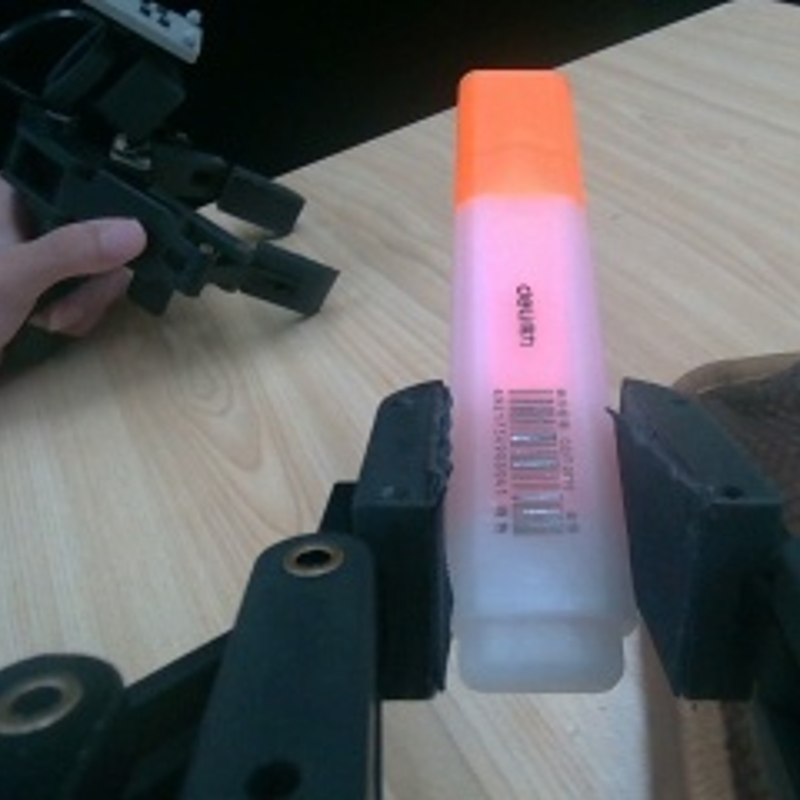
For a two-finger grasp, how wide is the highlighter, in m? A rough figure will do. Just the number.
0.02

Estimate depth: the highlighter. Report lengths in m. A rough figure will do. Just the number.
0.08

